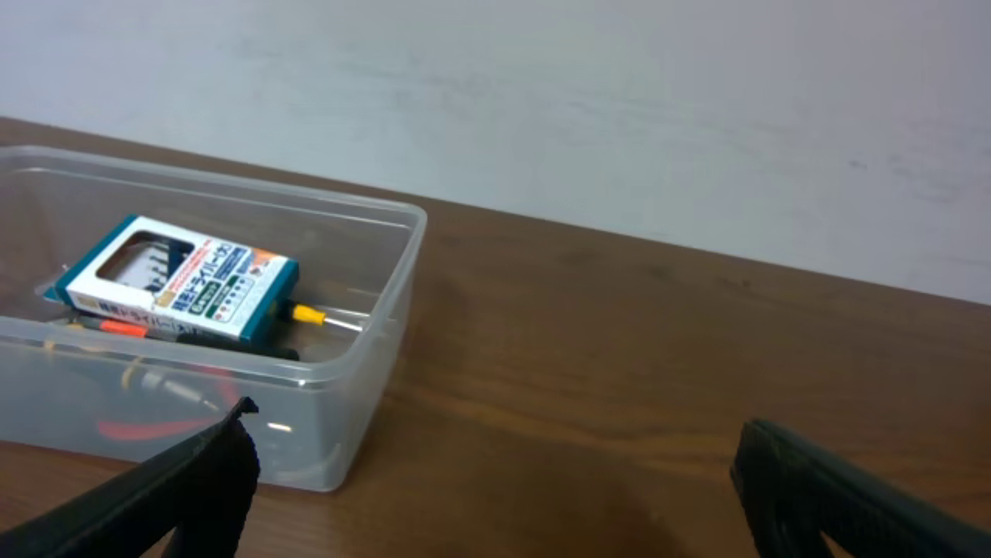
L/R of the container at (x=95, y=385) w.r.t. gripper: left
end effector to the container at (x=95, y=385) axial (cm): 12.1
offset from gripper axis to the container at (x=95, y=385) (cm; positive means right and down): [-18.9, 7.4]
